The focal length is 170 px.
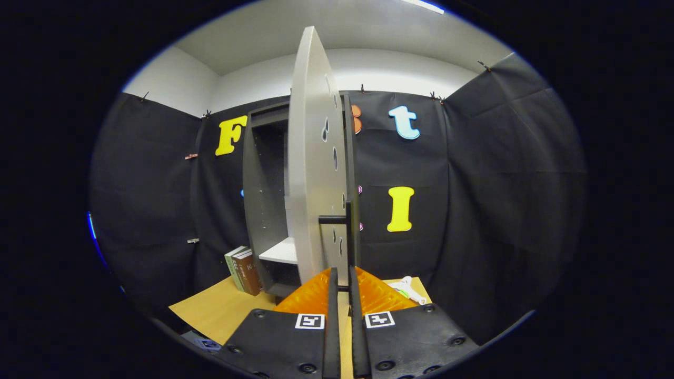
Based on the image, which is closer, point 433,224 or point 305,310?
point 305,310

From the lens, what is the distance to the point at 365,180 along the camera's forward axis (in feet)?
1.375

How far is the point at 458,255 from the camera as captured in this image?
1.187ft

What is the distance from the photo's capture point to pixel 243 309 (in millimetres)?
228

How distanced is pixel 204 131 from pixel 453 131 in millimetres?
861

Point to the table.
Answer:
(221, 311)

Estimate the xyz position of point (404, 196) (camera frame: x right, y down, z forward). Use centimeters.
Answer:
(16.0, -0.1, 41.6)

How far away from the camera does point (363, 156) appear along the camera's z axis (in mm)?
412

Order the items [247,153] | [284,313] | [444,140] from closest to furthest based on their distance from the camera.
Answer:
[284,313], [247,153], [444,140]

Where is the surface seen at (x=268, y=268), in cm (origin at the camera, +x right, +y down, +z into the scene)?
(-13.2, 15.0, 26.9)

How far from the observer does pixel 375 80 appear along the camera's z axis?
40.4cm

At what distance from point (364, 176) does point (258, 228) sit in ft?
0.903

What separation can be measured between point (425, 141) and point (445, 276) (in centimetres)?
44.6

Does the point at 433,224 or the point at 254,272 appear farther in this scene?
the point at 433,224

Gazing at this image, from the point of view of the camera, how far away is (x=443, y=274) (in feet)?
1.311

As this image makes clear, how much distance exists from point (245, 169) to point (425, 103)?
0.486 meters

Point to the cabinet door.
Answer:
[315,157]

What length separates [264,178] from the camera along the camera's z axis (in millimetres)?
290

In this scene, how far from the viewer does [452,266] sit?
375mm
